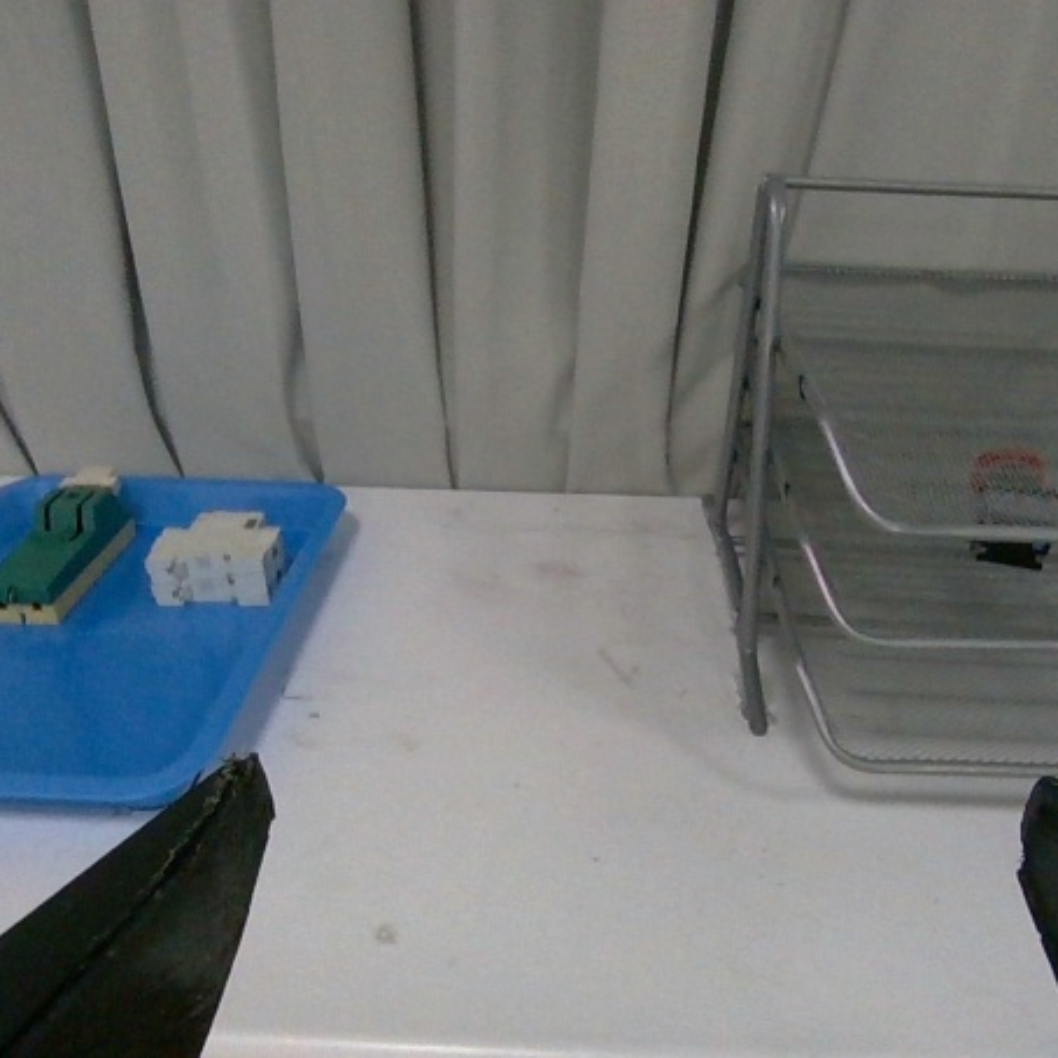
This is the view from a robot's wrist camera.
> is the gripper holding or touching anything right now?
no, it looks empty
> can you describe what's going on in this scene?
a gripper with dark jaws is reaching over a white tabletop with a pale grey curtain behind it. on the left is a blue tray with a green and cream object and a white blocky one in it. on the right stands a silver mesh rack with several tiers, with a small red and black item on it.
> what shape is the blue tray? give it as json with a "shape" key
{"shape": "rectangular with rounded corners"}
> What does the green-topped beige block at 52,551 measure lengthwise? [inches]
4.7 in
